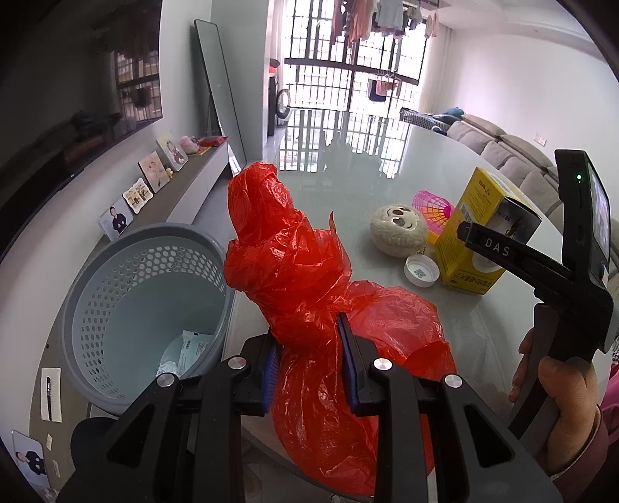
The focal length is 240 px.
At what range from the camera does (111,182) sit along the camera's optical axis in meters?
0.748

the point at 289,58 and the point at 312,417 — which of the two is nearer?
the point at 312,417

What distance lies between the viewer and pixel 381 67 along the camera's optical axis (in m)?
2.840

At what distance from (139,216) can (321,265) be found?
1099 mm

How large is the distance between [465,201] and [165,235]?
0.385 m

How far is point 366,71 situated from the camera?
2914 millimetres

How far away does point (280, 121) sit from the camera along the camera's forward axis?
313.8 centimetres

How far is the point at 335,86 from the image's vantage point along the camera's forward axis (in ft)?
10.456

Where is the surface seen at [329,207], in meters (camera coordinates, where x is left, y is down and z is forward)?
(-0.028, -0.070, 0.319)

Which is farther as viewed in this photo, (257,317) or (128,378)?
(128,378)

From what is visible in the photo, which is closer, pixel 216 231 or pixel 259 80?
pixel 216 231

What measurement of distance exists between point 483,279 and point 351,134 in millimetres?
587

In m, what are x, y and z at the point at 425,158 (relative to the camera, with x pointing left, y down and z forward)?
(-0.324, -0.279, 0.560)

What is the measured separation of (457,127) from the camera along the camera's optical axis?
2266mm

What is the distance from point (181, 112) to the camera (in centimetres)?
131.3

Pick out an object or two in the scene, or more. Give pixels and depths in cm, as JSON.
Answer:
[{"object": "crumpled red plastic bag", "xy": [294, 271], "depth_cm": 9.1}, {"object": "grey perforated basket", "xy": [116, 306], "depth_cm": 28.8}, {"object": "white cap", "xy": [422, 271], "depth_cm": 24.7}, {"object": "round plush toy", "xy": [399, 230], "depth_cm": 22.9}]

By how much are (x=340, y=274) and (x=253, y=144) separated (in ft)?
8.006

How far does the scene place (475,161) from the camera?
0.687 m
